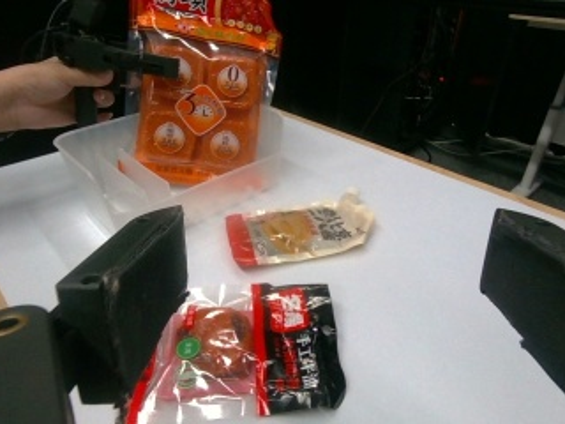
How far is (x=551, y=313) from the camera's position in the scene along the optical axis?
0.073 meters

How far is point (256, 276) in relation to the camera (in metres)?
0.372

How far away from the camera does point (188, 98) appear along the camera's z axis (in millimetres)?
474

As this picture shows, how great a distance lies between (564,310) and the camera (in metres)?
0.069

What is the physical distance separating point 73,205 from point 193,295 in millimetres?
248

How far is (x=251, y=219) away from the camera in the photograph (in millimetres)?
419

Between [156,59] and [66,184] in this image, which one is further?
[66,184]

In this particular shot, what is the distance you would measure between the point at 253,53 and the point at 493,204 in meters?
0.355

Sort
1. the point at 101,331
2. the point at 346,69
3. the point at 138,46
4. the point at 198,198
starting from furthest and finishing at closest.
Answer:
the point at 346,69 > the point at 138,46 > the point at 198,198 > the point at 101,331

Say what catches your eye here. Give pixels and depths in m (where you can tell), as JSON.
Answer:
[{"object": "bin", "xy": [90, 163]}, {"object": "packet", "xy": [202, 89], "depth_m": 0.474}]

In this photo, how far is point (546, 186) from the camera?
5.599 feet

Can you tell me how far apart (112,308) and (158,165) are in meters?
0.447

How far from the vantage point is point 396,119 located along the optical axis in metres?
1.706

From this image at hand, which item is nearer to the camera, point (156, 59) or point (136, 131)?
point (156, 59)

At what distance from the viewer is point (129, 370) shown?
71 mm

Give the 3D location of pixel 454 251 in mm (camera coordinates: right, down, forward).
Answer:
(181, 42, 396)

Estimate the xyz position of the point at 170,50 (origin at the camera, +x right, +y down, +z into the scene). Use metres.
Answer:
(-0.134, -0.195, 0.465)

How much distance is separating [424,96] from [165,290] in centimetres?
205.0
